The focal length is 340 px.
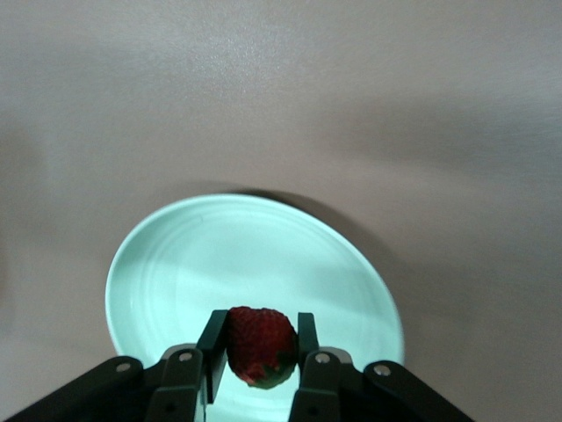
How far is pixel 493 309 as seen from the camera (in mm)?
212

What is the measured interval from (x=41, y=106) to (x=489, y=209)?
0.288 metres

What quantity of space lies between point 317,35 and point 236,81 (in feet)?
0.168

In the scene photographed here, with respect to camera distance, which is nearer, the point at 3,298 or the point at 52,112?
the point at 52,112

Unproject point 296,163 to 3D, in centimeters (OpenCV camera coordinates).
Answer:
(0.8, -3.0, 20.5)

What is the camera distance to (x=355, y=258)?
0.195 m

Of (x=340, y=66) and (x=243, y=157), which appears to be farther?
(x=243, y=157)

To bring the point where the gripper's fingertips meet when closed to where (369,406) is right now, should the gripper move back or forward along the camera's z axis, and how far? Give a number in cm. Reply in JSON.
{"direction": "back", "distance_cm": 6.0}

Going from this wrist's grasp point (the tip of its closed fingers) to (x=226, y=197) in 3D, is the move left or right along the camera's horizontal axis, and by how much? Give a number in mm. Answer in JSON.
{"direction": "left", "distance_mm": 22}

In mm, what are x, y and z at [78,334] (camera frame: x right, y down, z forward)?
(-176, 102, 289)

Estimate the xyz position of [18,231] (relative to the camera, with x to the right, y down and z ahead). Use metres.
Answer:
(-0.207, 0.013, 0.263)

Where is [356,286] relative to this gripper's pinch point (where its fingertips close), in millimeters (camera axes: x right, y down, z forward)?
(56, -17, 50)

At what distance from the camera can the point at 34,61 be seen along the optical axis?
21.4 centimetres

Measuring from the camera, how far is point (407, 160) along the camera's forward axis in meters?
0.193

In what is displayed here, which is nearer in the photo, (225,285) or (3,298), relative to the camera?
(225,285)

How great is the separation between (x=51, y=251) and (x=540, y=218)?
0.336 meters

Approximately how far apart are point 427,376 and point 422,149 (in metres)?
0.160

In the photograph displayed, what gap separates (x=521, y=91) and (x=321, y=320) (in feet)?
0.576

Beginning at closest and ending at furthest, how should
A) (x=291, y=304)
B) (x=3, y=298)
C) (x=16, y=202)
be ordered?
(x=291, y=304)
(x=16, y=202)
(x=3, y=298)

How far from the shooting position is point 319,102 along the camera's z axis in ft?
0.627

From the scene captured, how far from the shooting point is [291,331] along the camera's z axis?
0.147 meters

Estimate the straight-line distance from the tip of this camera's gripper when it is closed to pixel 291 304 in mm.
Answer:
70

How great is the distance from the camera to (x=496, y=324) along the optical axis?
0.706ft

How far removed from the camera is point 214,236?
0.225 metres

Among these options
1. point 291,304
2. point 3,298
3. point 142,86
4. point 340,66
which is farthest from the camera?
point 3,298

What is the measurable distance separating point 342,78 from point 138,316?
0.704ft

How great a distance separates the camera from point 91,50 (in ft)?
0.672
